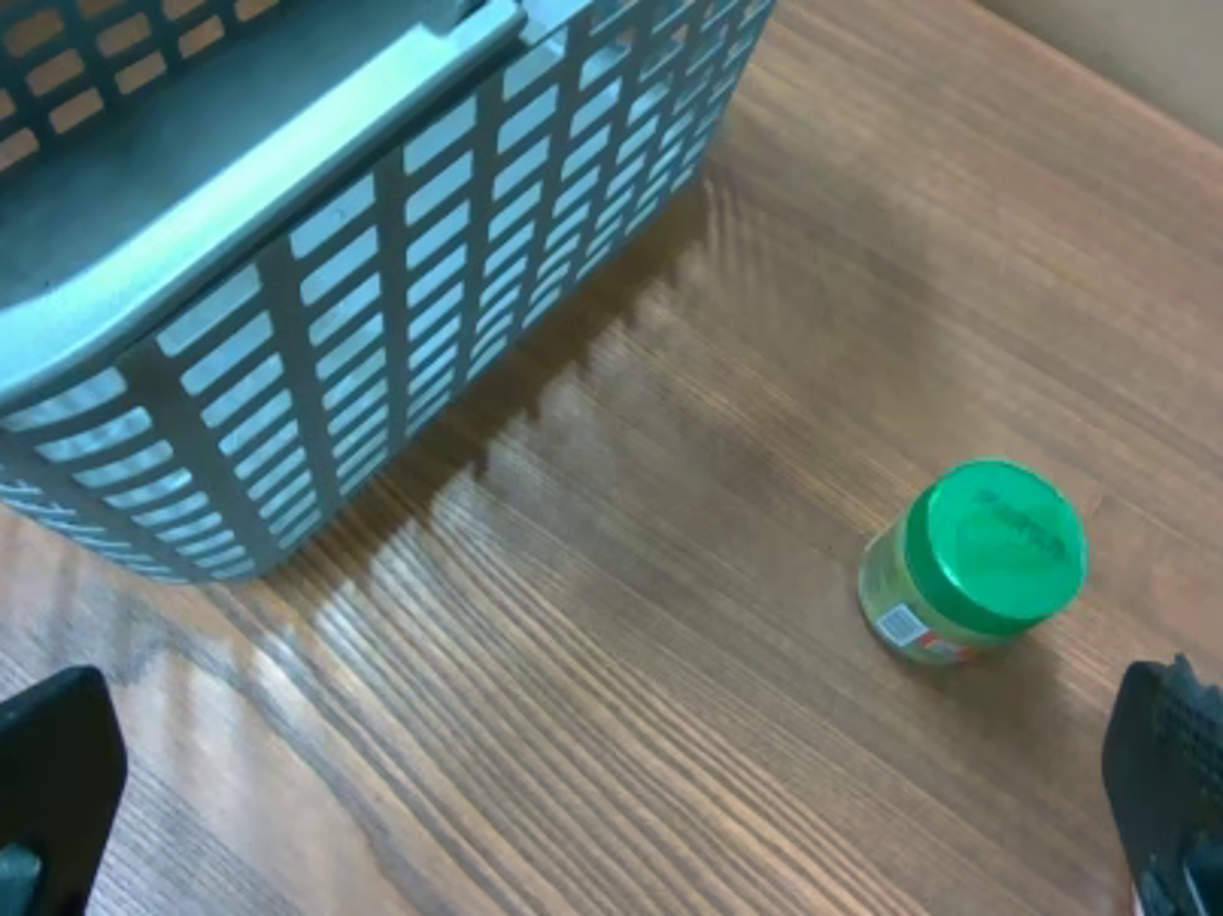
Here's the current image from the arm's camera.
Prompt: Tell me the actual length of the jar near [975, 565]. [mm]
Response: 95mm

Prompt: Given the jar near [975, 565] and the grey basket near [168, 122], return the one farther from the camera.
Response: The grey basket

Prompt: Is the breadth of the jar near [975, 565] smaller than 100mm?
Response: Yes

